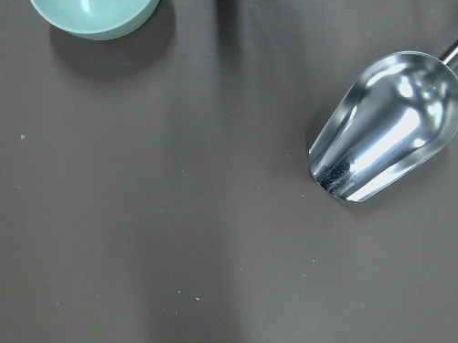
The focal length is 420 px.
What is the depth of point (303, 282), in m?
0.403
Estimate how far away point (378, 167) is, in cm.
38.6
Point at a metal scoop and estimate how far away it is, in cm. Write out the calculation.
Pixel: (400, 113)
Edge pixels: (400, 52), (454, 134)
Apparent size = sqrt((454 - 400)**2 + (134 - 52)**2) = 98 px
Real size ~ 8.7 cm
Distance = focal length * real size / apparent size = 420 * 8.7 / 98 = 37.3 cm
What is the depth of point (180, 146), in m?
0.426
